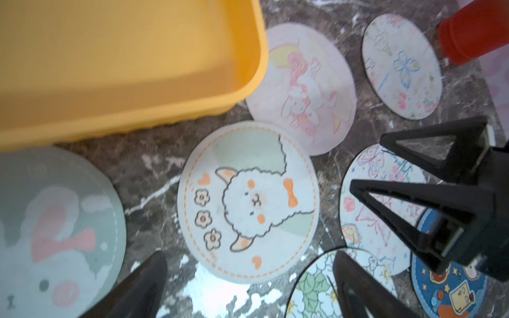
<question>I need to know whether the alpaca coaster at (248, 201) is less than 6 centimeters from the hand's fingertips.</question>
<answer>No</answer>
